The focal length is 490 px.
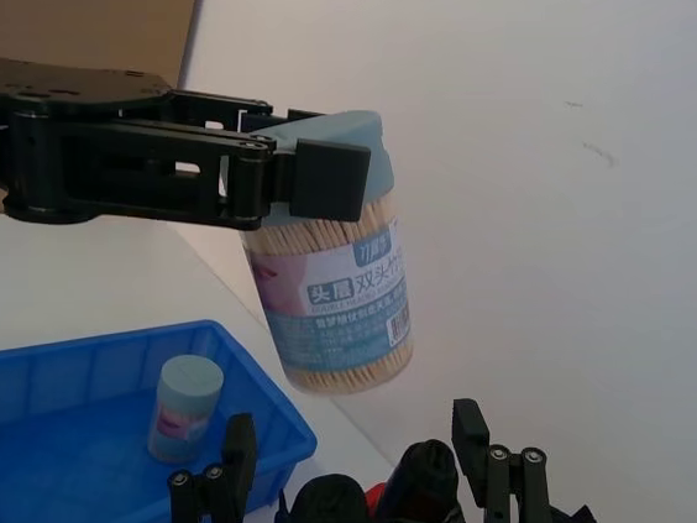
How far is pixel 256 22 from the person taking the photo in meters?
0.601

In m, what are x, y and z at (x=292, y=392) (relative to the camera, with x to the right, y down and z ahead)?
(-0.063, 0.148, 0.545)

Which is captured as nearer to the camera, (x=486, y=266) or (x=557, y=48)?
(x=557, y=48)

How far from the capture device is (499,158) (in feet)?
1.317

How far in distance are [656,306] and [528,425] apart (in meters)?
0.140

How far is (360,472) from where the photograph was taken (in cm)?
47.7

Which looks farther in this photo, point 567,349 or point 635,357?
point 567,349

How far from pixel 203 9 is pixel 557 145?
539 mm

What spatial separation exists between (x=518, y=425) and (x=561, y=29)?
0.313 metres

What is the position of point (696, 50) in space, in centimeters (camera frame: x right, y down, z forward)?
(21.8, -13.2, 30.7)

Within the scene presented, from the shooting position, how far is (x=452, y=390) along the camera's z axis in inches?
17.59

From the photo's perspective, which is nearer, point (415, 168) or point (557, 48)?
point (557, 48)

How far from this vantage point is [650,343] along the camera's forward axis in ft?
1.101

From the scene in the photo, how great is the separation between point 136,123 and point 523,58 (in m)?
0.344

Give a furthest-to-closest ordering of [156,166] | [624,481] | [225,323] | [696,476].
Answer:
[225,323] → [624,481] → [696,476] → [156,166]

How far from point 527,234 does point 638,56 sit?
0.464 ft

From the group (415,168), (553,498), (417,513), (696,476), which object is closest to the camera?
(417,513)

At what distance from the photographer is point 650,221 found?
13.02 inches

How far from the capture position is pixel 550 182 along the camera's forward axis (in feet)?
1.232

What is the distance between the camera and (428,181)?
45.0 cm

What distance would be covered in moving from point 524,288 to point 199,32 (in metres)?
0.574

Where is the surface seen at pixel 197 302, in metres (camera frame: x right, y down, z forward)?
(-0.194, 0.053, 0.622)

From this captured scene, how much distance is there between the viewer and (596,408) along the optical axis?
1.192 feet
